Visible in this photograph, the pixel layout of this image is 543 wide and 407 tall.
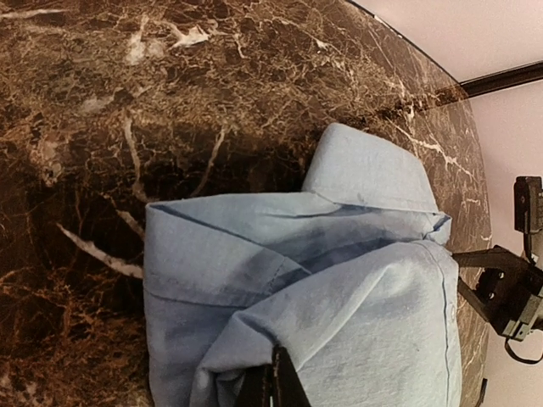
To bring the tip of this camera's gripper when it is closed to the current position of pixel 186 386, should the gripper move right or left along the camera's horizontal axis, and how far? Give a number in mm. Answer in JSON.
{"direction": "left", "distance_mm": 31}

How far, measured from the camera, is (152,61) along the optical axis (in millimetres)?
105

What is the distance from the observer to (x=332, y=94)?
17.2 cm

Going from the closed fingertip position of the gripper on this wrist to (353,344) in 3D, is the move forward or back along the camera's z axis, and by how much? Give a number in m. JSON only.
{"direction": "forward", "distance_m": 0.033}

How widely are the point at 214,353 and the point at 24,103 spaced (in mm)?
109

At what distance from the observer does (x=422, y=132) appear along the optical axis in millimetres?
257

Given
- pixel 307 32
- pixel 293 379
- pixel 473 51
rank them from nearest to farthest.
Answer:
pixel 293 379 → pixel 307 32 → pixel 473 51

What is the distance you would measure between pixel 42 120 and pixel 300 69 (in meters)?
0.136

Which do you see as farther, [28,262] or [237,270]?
[237,270]

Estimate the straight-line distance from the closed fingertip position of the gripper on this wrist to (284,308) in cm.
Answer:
1.9

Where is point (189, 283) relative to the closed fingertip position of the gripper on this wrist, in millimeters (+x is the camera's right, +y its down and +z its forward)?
(-29, -26, 6)

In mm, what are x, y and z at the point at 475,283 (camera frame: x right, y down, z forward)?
(332, 124, 362)

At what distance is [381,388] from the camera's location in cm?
13.1

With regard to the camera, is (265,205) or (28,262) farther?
(265,205)

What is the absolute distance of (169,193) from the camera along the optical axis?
10.6cm

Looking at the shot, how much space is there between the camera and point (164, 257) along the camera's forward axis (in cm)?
9.5

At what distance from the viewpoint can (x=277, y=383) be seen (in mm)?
68

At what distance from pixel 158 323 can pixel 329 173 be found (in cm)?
10.3

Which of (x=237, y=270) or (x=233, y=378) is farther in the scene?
(x=237, y=270)

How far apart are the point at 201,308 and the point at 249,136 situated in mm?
77

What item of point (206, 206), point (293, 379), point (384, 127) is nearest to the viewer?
point (293, 379)

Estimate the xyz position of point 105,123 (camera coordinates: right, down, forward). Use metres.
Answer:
(-0.058, -0.030, 0.093)

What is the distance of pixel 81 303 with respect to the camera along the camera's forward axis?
83mm

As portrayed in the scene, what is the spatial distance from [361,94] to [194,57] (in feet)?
0.424

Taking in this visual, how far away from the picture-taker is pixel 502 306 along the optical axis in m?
0.193

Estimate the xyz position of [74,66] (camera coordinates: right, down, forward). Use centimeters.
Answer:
(-7.2, -5.2, 8.5)

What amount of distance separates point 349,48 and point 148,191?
18.2cm
